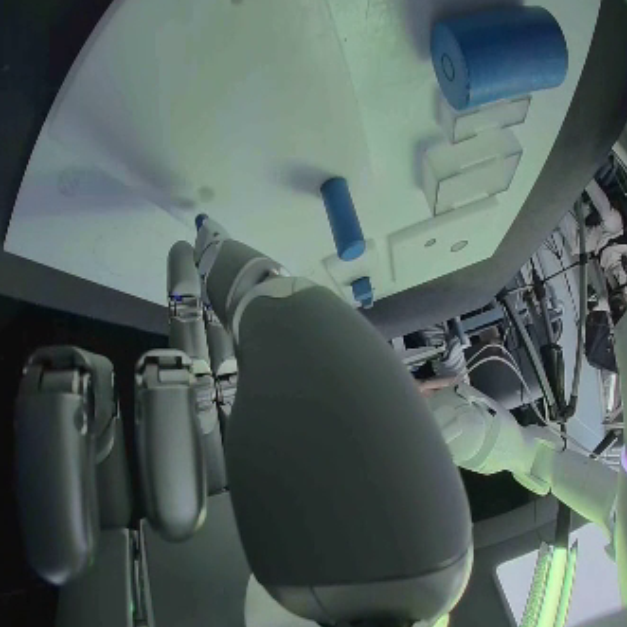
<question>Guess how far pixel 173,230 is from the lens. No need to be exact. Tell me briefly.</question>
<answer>Roughly 151 millimeters.</answer>
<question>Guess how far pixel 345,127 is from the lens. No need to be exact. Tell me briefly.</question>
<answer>Roughly 124 millimeters.</answer>
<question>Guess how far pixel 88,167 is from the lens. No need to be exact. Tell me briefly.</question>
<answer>Roughly 87 millimeters.</answer>
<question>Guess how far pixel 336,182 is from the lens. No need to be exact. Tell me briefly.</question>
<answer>Roughly 142 millimeters.</answer>
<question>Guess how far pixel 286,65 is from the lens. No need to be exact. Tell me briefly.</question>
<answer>Roughly 90 millimeters.</answer>
